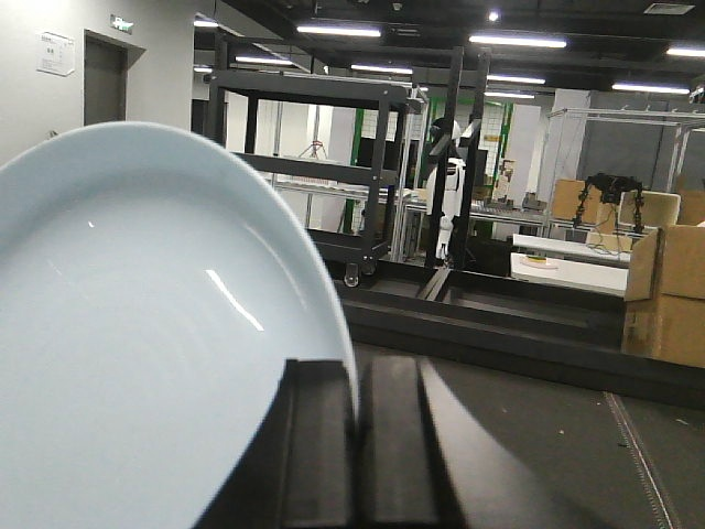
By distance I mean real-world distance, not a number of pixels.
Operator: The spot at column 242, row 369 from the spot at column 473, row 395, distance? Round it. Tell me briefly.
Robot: Somewhere around 90 cm.
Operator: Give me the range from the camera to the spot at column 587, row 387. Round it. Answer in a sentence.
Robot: It's roughly 106 cm from the lens.
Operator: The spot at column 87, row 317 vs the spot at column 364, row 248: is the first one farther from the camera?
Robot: No.
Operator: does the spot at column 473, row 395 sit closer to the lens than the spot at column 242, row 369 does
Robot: No.
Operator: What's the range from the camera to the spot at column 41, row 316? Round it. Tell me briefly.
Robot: Roughly 16 cm from the viewpoint.
